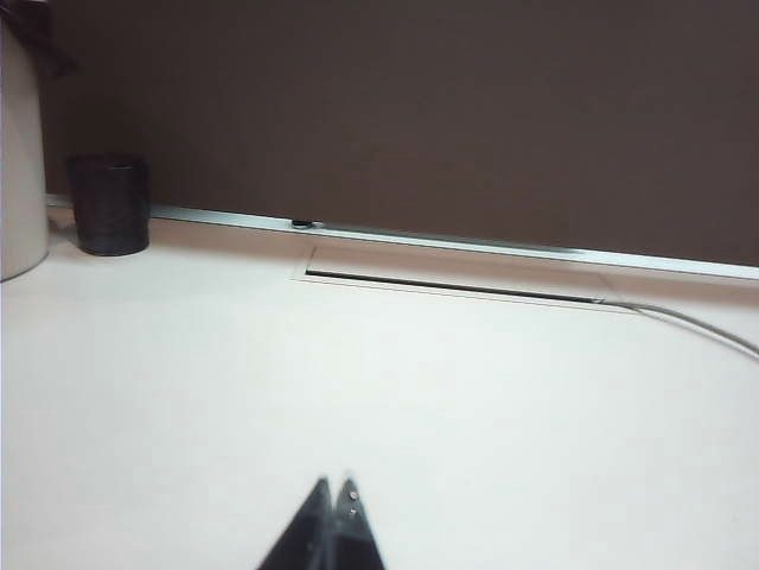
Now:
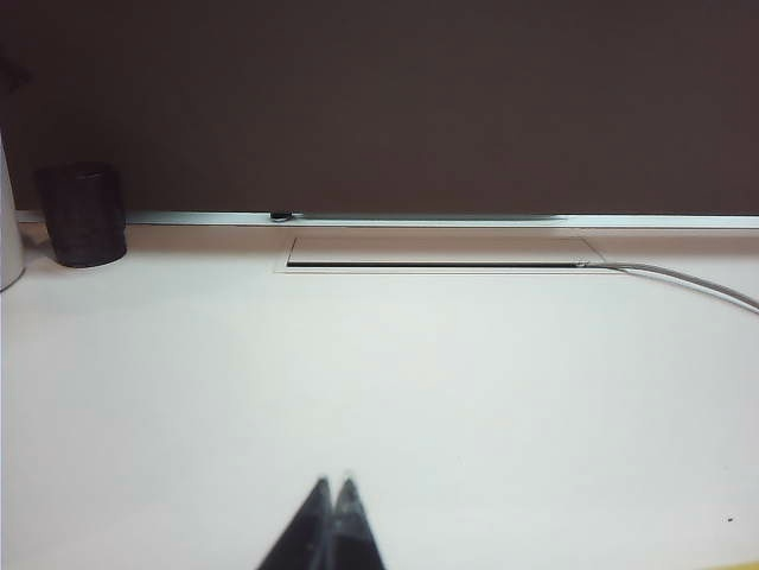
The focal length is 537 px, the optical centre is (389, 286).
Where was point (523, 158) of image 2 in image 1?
[547, 189]
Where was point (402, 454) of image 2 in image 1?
[408, 475]
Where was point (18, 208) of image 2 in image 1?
[48, 191]
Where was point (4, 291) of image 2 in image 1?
[26, 273]
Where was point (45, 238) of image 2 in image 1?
[70, 223]
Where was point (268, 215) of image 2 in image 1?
[289, 221]
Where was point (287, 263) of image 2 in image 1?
[306, 271]
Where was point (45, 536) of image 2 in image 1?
[51, 522]
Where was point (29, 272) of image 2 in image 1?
[52, 256]
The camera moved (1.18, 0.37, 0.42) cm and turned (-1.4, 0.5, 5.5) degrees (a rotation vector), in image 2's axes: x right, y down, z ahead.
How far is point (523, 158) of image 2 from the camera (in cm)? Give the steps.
Match in image 1: (547, 189)
Lens distortion: small
Corrected for the turn = (547, 189) rotated by (1.4, -0.5, -5.5) degrees = (532, 161)
Parallax in x = 532 - 523 = 9 px, too small to triangulate
Depth by eye ≈ 69.2 cm
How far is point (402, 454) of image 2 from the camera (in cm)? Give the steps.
Match in image 1: (408, 475)
Lens distortion: small
Corrected for the turn = (408, 475) rotated by (1.4, -0.5, -5.5) degrees = (420, 458)
Parallax in x = 420 - 402 = 18 px
Pixels from centre = 420 - 389 = 31 px
Depth = (focal length * move right - pixels from centre * move ahead) / parallax = (537 * 1.18 - 31 * 0.42) / 18 = (633.66 - 13.02) / 18 = 620.64 / 18 = 34.5 cm
